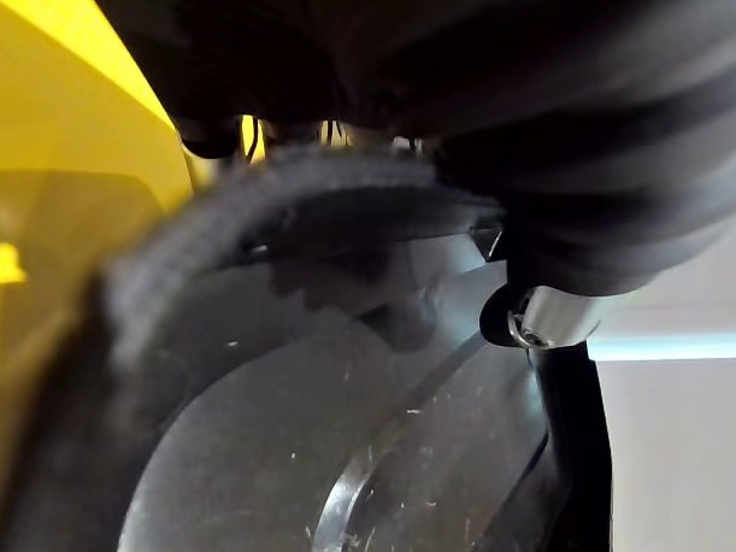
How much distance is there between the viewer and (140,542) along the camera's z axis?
7.6cm

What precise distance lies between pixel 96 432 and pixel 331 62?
3.11 inches

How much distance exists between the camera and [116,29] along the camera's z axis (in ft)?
0.30

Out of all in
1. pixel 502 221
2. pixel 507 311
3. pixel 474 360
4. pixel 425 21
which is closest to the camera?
pixel 425 21

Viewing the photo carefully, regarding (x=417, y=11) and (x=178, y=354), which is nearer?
(x=417, y=11)

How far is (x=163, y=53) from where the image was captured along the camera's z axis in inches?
3.54

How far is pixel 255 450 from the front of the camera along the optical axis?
0.345ft

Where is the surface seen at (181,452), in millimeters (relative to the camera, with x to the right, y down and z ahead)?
(-44, 42, 85)

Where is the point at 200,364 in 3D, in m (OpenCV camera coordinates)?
(-0.040, 0.021, 0.087)

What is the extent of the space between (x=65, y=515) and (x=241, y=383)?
45mm

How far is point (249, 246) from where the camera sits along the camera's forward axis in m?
0.08

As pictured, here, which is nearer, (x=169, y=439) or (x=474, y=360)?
(x=169, y=439)

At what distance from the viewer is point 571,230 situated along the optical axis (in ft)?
0.22

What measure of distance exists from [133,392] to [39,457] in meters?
0.02

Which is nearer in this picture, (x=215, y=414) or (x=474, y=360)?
(x=215, y=414)

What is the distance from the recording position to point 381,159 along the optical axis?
68mm

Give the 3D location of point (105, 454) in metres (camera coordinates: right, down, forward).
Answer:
(-0.050, 0.034, 0.069)

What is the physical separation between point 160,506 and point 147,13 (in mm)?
110

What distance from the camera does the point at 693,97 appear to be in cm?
4.8

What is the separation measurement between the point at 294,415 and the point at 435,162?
9.1 cm

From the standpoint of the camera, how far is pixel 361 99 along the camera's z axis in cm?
6.8

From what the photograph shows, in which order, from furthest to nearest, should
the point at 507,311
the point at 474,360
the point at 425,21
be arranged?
the point at 474,360 > the point at 507,311 > the point at 425,21
